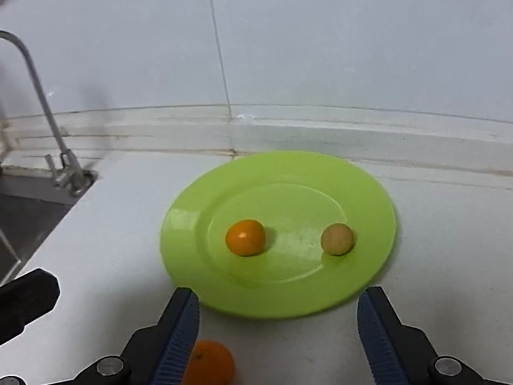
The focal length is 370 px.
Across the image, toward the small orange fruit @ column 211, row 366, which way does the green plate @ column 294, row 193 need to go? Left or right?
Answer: left
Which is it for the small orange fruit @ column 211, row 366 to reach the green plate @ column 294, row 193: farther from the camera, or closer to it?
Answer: farther
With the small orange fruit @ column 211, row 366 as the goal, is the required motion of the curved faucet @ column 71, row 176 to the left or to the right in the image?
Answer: right
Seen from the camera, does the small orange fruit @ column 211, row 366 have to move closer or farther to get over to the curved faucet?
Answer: farther
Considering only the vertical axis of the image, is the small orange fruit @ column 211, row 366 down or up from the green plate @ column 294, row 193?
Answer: down
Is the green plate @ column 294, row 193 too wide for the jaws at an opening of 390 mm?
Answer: no
